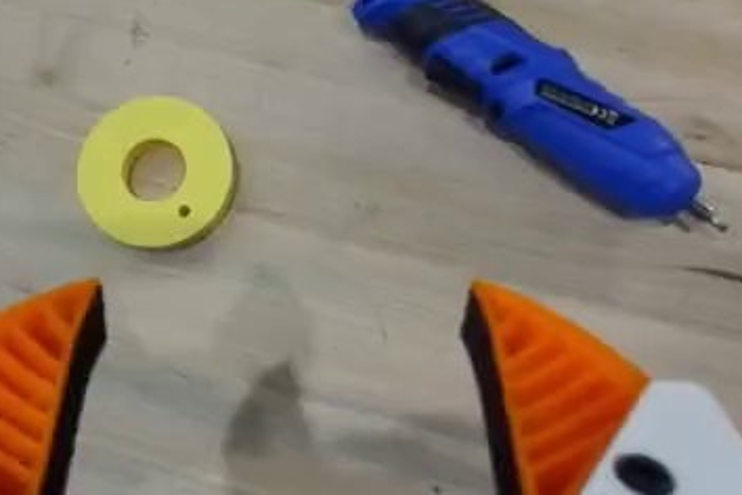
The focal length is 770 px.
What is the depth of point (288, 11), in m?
0.461
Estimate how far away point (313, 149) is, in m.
0.443
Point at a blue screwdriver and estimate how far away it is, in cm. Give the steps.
Pixel: (512, 76)
Edges: (518, 143), (578, 65)
Apparent span = sqrt((578 - 518)^2 + (143 - 65)^2) = 98 px
Physical span ≈ 5.0 cm
Depth = focal length * physical span / apparent span = 770 * 5.0 / 98 = 39.3 cm
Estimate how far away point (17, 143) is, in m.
0.459
